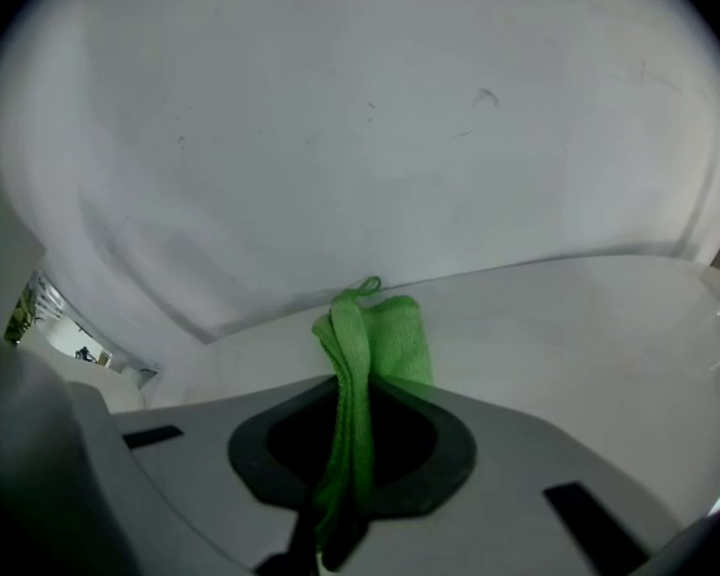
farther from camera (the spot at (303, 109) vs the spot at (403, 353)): the spot at (403, 353)
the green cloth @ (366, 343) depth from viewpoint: 10.9cm
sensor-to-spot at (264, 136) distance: 8.1cm
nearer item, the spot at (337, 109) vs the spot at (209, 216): the spot at (337, 109)
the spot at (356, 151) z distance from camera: 8.7cm
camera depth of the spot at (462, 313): 12.2cm
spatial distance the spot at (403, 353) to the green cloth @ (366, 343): 2.6cm
